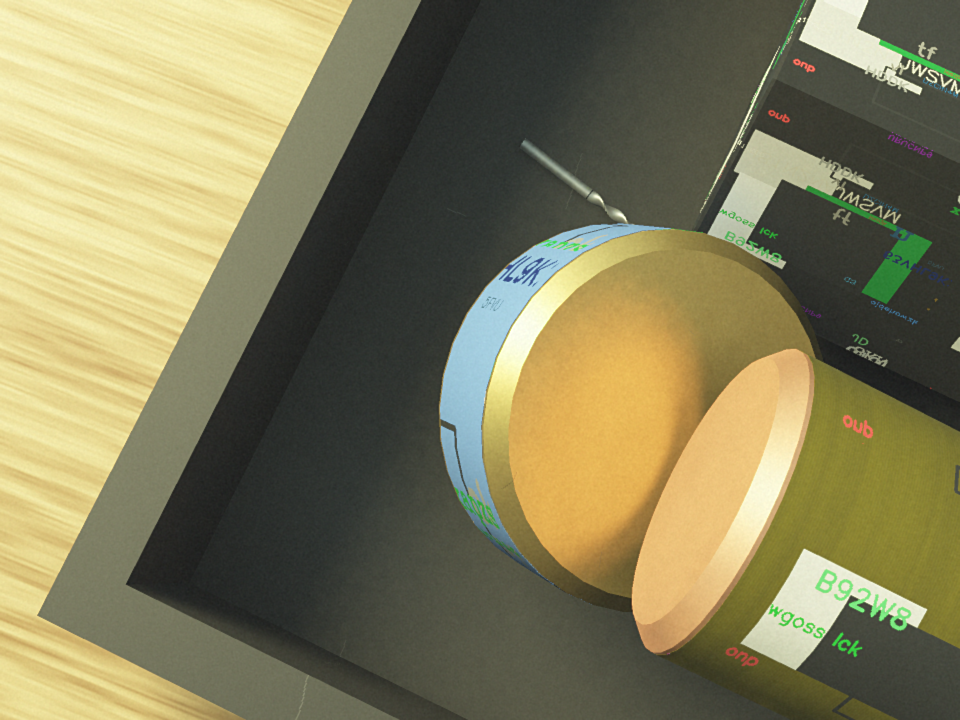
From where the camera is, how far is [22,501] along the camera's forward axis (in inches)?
16.04

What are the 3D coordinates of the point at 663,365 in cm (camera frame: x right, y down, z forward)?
(3.9, 0.1, 33.6)

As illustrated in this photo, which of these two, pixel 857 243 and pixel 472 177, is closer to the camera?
pixel 857 243

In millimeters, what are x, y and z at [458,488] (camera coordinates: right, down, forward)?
(-5, 29, 351)

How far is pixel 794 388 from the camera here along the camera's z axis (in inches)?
11.39

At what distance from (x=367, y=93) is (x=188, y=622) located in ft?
0.396

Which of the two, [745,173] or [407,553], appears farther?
[407,553]

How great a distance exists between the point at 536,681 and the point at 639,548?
0.074 metres

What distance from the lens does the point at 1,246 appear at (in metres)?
0.417

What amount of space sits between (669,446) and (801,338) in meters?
0.040

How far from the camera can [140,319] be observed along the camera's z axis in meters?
0.414

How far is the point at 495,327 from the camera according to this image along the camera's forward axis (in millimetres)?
333

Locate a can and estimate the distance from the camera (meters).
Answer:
(599,389), 0.331 meters

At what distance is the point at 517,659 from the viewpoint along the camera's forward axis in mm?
398

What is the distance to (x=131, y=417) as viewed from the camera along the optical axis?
0.410 metres

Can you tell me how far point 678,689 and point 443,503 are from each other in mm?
76

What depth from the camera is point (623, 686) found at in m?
0.397

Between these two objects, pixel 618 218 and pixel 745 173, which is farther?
pixel 618 218
